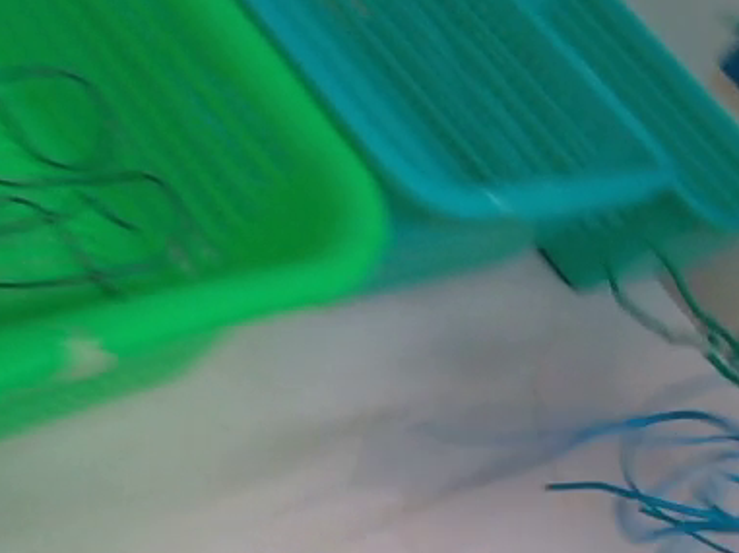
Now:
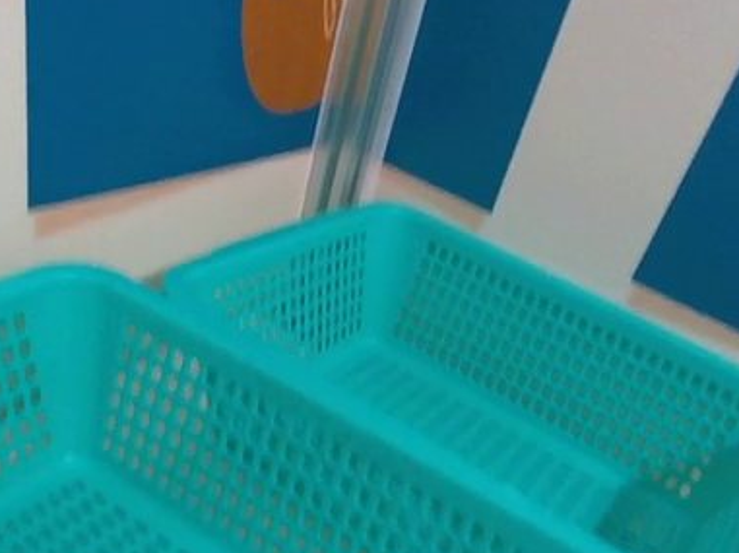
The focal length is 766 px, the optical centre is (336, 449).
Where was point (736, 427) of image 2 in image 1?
out of view
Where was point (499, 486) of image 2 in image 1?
[583, 64]
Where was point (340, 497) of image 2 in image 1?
[468, 48]
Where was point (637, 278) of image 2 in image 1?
[722, 65]
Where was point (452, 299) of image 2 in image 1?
[574, 42]
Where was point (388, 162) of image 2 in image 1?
out of view
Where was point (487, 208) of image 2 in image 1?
out of view
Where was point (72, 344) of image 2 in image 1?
out of view
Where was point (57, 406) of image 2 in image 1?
out of view
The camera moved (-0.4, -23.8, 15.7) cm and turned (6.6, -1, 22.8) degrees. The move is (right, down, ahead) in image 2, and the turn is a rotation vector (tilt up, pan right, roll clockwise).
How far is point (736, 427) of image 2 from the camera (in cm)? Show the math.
Match in image 1: out of view, so can't triangulate
Depth ≈ 49.7 cm
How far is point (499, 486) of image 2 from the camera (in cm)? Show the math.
Match in image 1: (583, 64)
Lens distortion: small
Without the rotation = (583, 64) rotated by (-6.6, 1, -22.8) degrees = (440, 102)
Shift in y = 102 - 486 = -384 px
Pixels from centre = 102 - 449 = -347 px
Depth = (focal length · move down - pixels from centre · move ahead) / shift = (766 · (-23.8) - (-347) · 15.7) / (-384) = (-18230.8 - (-5447.9)) / (-384) = -12782.9 / (-384) = 33.3 cm
